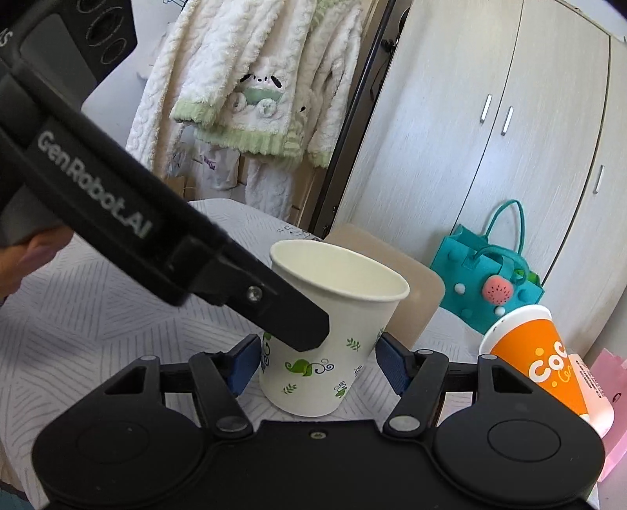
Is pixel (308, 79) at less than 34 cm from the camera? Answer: No
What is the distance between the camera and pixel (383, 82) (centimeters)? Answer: 74.0 cm
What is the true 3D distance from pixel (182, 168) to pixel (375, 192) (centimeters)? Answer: 99.5 cm
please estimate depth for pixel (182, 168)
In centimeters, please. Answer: 128.8 cm
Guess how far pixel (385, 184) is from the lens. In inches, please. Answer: 32.9 in
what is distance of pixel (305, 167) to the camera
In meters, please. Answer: 0.979 m
